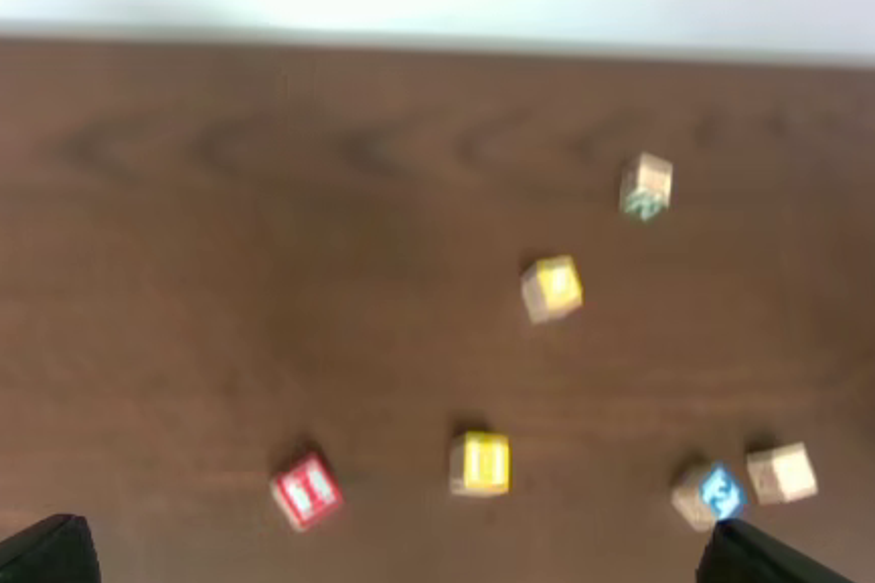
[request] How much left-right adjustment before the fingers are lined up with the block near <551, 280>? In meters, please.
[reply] Approximately 0.115m to the right.
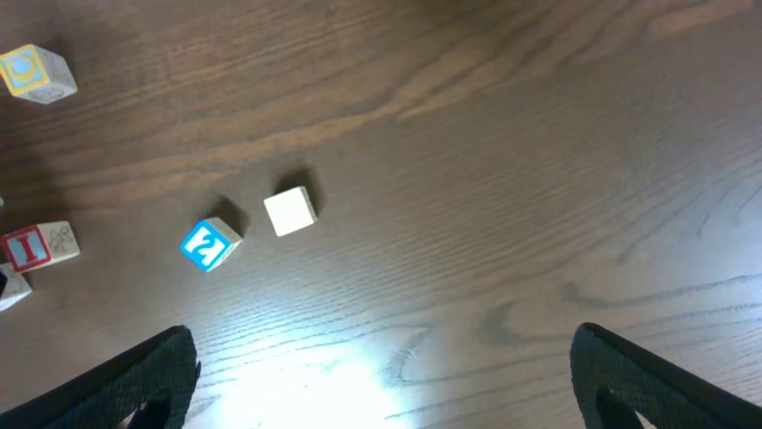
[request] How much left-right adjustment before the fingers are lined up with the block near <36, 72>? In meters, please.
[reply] Approximately 0.251m to the left.
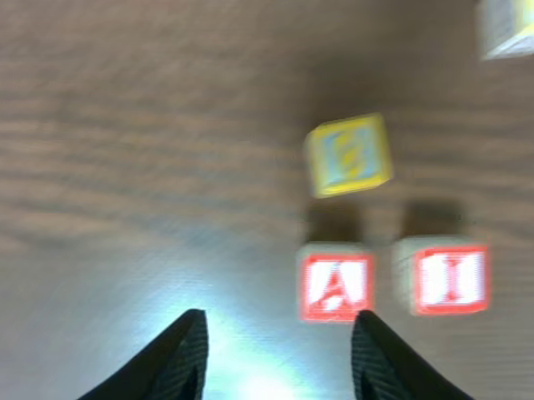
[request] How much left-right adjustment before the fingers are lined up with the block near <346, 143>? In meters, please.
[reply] Approximately 0.031m to the right.
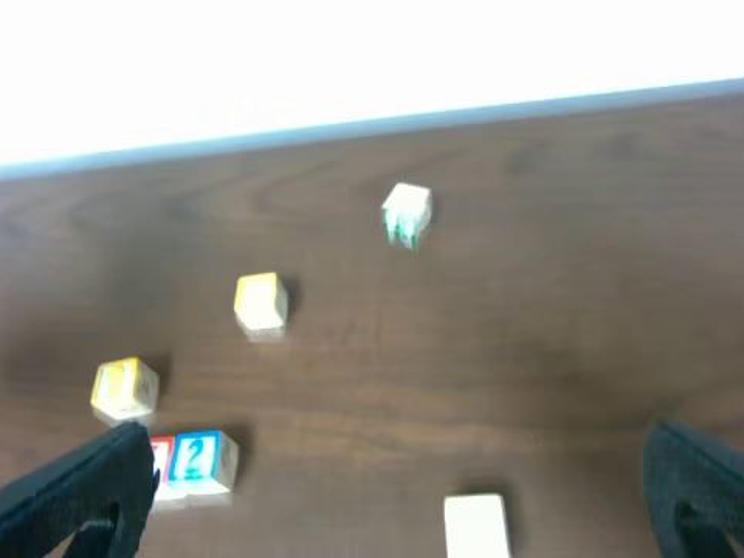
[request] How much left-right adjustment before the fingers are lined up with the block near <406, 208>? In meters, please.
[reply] Approximately 0.011m to the right.
